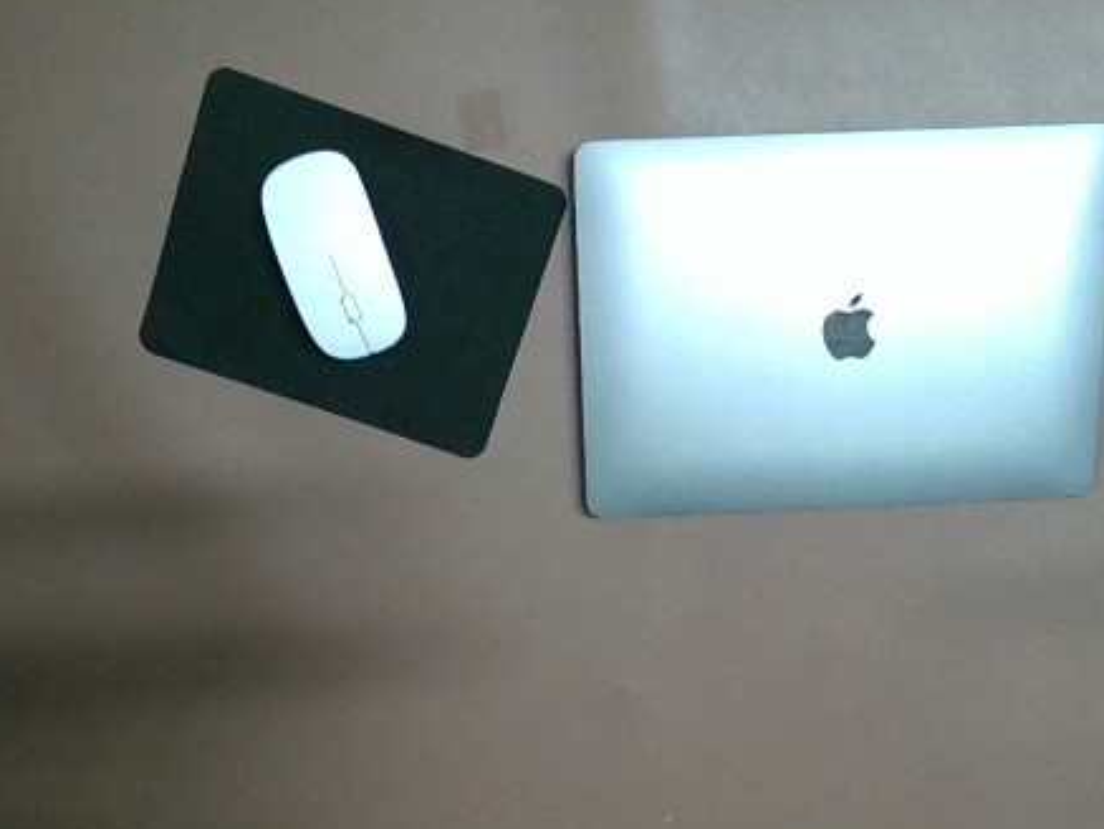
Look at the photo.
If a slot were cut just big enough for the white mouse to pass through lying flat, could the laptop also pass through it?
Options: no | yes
no
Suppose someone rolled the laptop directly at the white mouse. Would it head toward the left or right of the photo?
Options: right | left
left
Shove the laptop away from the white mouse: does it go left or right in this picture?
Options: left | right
right
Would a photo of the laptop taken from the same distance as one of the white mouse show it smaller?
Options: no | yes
no
